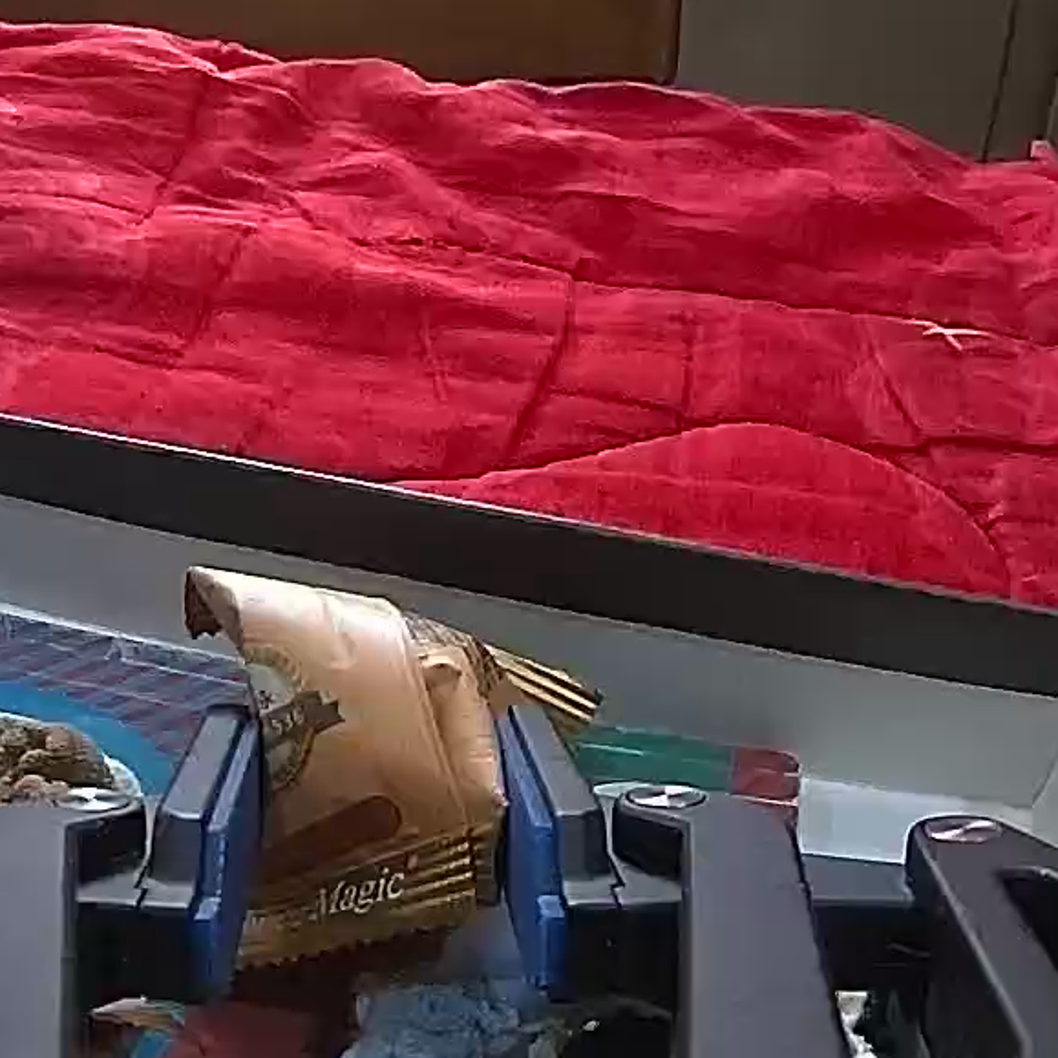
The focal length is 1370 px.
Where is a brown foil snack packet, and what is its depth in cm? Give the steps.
Position in the image: (373, 706)
Edges: (329, 591), (384, 937)
Size in pixels = √((384 - 329)² + (937 - 591)²) = 350 px
Real size ≈ 3.7 cm
Distance from the camera = focal length · real size / size in pixels = 1370 · 3.7 / 350 = 14.5 cm
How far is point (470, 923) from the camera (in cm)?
13.9
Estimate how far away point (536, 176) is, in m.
0.377
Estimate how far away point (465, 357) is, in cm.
30.0
